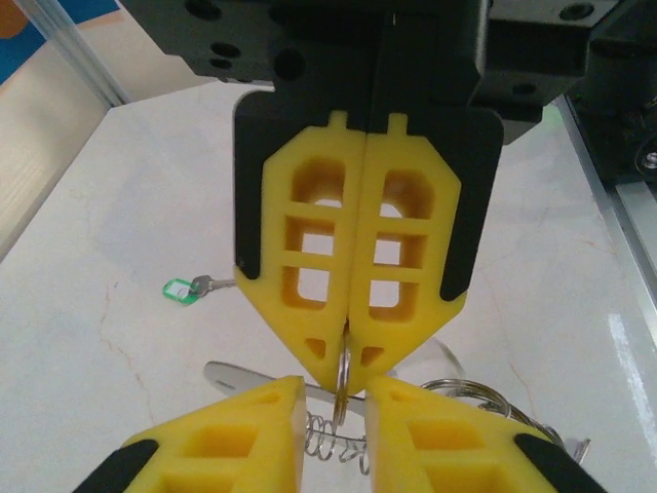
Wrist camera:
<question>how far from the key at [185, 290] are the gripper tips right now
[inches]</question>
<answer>13.5 inches</answer>
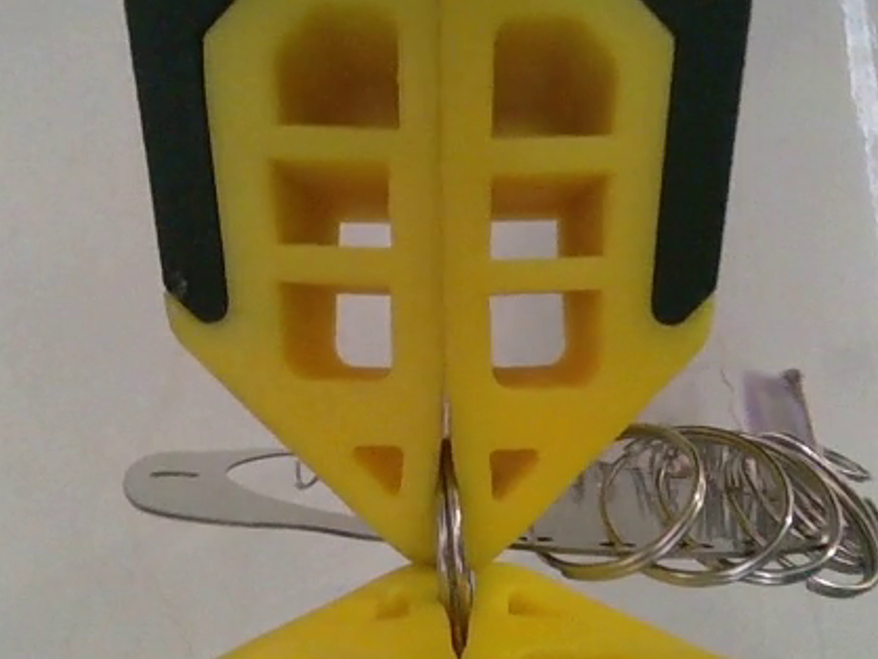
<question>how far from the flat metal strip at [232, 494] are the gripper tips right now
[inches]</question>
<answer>8.0 inches</answer>
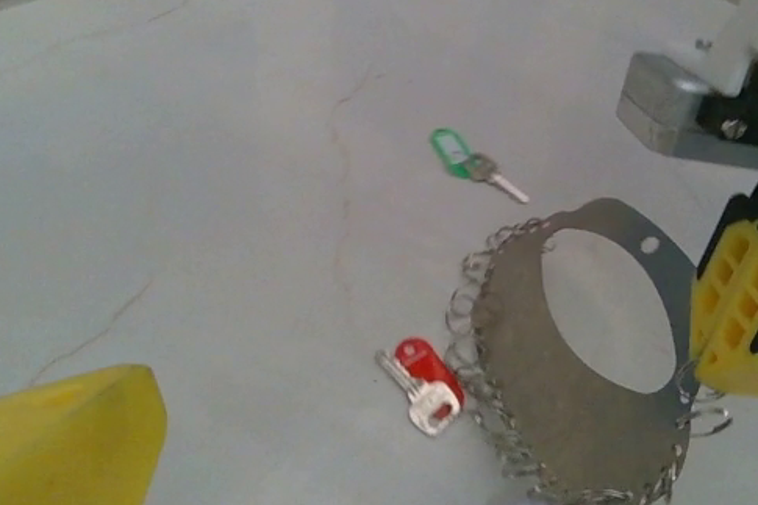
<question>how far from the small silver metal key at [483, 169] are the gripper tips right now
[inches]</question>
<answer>13.7 inches</answer>
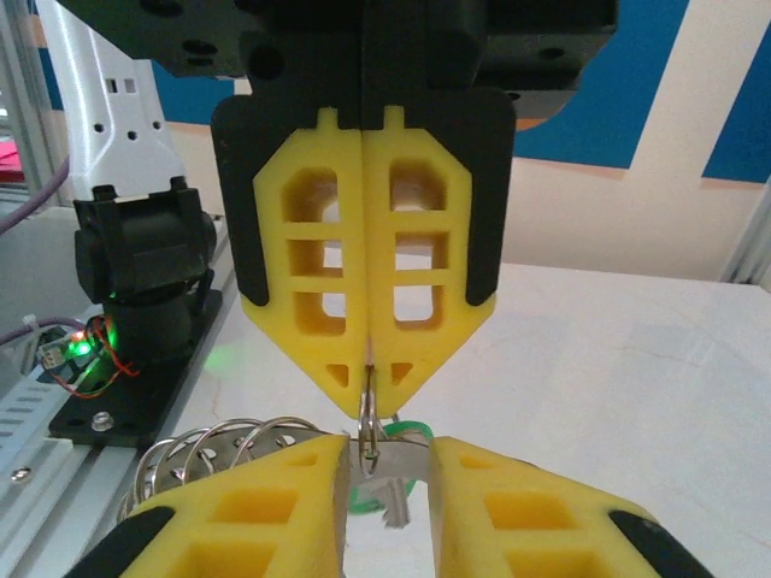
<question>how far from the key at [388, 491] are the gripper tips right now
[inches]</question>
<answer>0.8 inches</answer>
